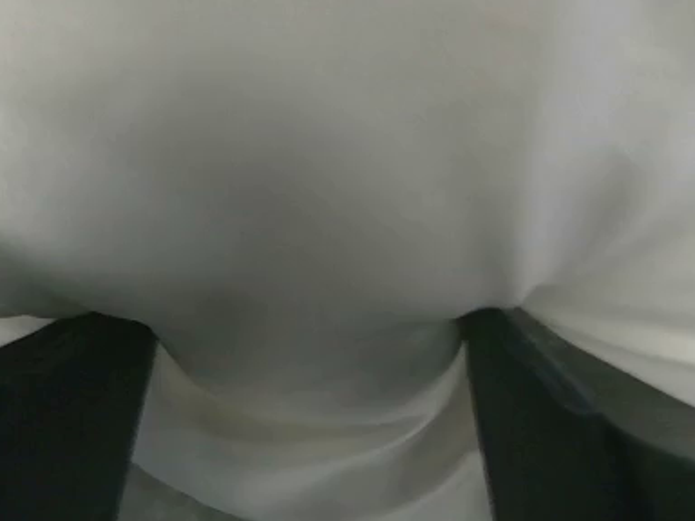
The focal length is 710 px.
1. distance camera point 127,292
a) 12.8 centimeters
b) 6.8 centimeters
a)
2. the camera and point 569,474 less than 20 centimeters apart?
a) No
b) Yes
b)
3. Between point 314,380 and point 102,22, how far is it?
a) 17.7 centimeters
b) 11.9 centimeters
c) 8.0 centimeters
c)
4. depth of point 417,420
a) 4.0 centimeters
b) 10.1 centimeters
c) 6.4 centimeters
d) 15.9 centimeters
d)
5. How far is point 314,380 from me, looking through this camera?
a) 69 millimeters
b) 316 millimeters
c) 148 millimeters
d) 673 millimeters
c)
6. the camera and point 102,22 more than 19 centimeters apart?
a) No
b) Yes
a)
